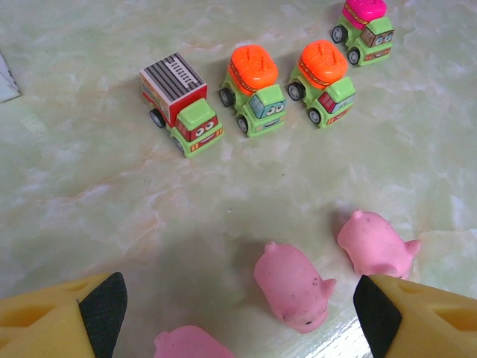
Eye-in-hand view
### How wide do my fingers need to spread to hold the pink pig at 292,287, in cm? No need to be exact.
Best guess: 4 cm.

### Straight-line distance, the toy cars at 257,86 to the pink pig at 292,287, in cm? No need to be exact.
About 11 cm apart.

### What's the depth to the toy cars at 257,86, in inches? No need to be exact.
It's roughly 7 in from the lens.

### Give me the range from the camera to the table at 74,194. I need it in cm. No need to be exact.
Its depth is about 17 cm.

